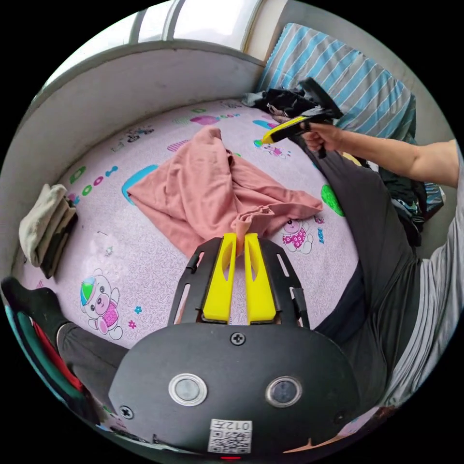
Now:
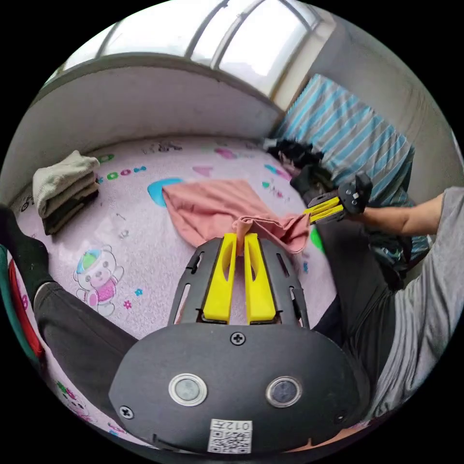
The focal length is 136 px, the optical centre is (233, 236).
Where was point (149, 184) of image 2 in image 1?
[123, 185]
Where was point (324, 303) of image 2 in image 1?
[344, 276]
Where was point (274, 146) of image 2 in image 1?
[261, 99]
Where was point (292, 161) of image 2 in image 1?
[285, 111]
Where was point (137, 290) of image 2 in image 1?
[136, 308]
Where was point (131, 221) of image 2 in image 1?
[112, 234]
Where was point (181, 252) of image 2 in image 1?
[169, 255]
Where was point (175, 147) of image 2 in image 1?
[145, 131]
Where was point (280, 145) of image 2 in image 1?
[266, 96]
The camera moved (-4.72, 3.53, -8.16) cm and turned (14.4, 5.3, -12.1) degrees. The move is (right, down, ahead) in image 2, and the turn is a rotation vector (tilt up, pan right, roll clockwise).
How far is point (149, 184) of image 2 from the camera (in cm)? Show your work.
Same point in image 1: (123, 185)
Lens distortion: too large to triangulate
Depth ≈ 43.6 cm
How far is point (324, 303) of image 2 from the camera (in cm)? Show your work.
Same point in image 1: (344, 276)
Lens distortion: too large to triangulate
Depth ≈ 40.5 cm
